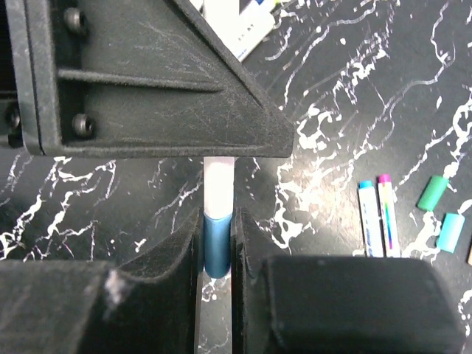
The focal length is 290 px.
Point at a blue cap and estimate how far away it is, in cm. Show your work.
Pixel: (453, 224)
Edges: (444, 250), (456, 214)
Size in the image = √((456 − 444)² + (250 − 214)²) = 38 px
True size ≈ 3.1 cm
Distance from the camera = focal length × true size ÷ size in the image = 290 × 3.1 ÷ 38 = 23.7 cm
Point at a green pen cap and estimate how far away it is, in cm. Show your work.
Pixel: (438, 184)
Edges: (423, 210), (442, 176)
Size in the image = √((442 − 423)² + (210 − 176)²) = 39 px
True size ≈ 3.2 cm
Distance from the camera = focal length × true size ÷ size in the image = 290 × 3.2 ÷ 39 = 23.8 cm
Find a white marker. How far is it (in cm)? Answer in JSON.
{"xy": [367, 198], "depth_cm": 24.7}
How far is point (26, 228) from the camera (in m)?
0.321
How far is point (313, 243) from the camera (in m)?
0.261
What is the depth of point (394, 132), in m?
0.258
